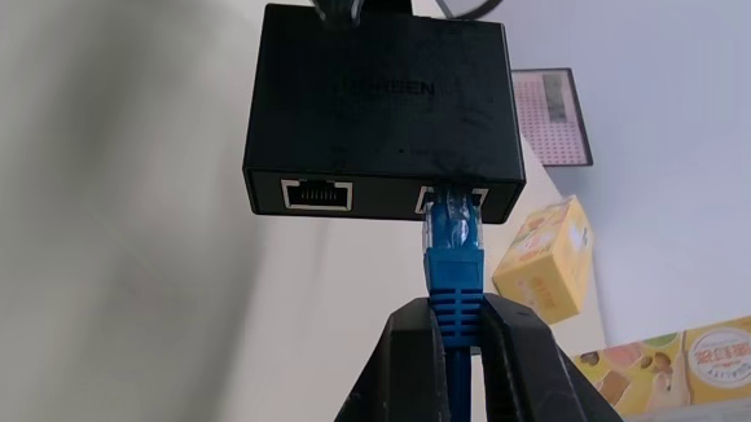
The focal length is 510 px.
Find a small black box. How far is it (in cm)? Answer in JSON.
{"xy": [391, 108], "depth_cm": 12.2}
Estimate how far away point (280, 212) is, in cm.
12.9
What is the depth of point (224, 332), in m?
0.208
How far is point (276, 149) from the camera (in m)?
0.110
